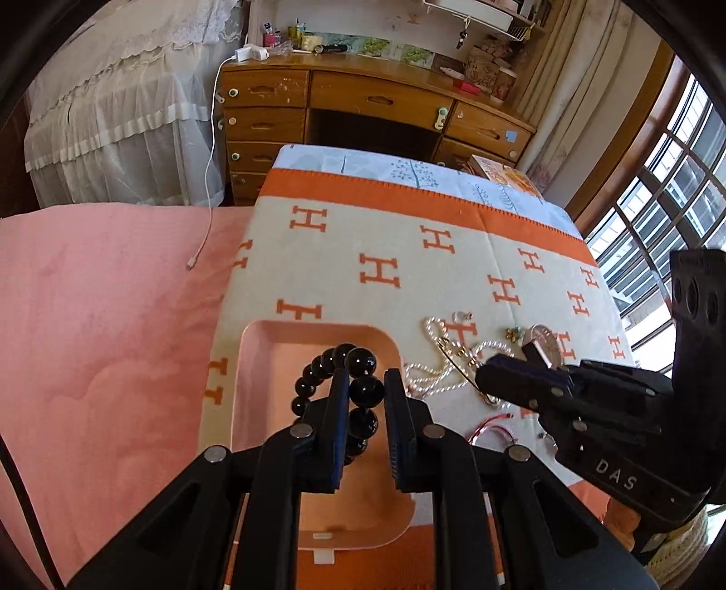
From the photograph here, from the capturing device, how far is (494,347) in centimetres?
29.6

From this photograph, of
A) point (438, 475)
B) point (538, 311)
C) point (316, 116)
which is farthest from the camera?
point (316, 116)

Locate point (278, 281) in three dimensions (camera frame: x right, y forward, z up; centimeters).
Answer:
(-8.9, 29.2, 2.9)

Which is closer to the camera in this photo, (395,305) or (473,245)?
(395,305)

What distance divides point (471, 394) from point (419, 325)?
0.09 meters

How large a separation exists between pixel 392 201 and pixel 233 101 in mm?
867

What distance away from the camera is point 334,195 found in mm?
380

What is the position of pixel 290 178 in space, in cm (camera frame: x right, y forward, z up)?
(-10.9, 38.6, 19.8)

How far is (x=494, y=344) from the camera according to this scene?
29.4cm

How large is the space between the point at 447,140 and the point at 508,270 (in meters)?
0.77

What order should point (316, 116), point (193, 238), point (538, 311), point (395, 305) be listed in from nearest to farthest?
point (395, 305), point (538, 311), point (193, 238), point (316, 116)

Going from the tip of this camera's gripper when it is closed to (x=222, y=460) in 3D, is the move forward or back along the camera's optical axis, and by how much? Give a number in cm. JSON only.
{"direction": "back", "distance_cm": 6.7}

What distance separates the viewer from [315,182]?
0.39 meters

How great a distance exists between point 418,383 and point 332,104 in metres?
0.96

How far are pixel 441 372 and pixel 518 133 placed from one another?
103.0cm

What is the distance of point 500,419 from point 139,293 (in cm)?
57.4

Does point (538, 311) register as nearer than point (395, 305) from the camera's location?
No

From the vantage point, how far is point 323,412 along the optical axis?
9.4cm

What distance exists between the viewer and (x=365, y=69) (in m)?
0.69

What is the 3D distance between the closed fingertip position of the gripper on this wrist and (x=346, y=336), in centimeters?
11.3

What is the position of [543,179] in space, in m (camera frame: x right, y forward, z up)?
(0.753, 0.884, 0.533)

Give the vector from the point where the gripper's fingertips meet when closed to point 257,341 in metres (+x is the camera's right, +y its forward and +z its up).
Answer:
(-0.089, 0.098, 0.006)

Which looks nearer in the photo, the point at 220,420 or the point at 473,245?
the point at 220,420

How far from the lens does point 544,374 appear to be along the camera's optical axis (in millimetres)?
122

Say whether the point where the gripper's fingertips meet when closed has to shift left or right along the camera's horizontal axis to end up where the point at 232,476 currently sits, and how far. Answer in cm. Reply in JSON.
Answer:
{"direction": "left", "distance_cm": 3.6}

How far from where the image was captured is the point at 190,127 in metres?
0.75

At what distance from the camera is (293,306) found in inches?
11.04
